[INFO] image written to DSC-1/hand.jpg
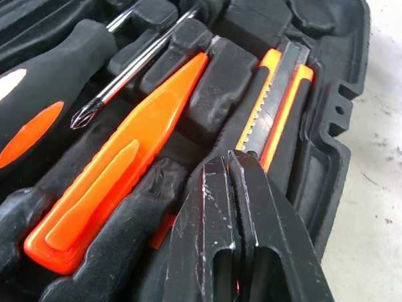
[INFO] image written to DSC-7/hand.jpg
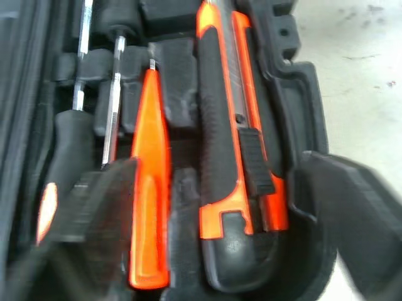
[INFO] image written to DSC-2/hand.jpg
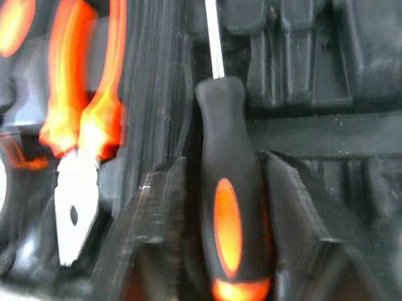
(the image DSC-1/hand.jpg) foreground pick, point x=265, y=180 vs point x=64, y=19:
point x=265, y=180
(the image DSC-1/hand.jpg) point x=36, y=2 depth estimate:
10.8 cm
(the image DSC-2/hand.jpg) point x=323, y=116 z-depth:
10.0 cm
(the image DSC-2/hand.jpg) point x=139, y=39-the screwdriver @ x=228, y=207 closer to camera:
the screwdriver @ x=228, y=207
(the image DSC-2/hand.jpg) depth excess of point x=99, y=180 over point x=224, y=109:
2.1 cm
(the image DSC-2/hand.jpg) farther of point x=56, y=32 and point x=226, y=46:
point x=56, y=32
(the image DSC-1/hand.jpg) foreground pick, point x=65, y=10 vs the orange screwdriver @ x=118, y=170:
the orange screwdriver @ x=118, y=170
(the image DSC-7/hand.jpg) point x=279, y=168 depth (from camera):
11.2 cm
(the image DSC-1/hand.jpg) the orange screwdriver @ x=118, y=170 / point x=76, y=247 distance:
2.8 cm
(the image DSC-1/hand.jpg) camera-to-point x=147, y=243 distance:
8.9 cm
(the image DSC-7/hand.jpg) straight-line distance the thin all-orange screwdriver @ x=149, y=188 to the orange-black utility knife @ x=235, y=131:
4.6 cm
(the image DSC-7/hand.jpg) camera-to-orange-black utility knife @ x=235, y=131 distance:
11.1 cm
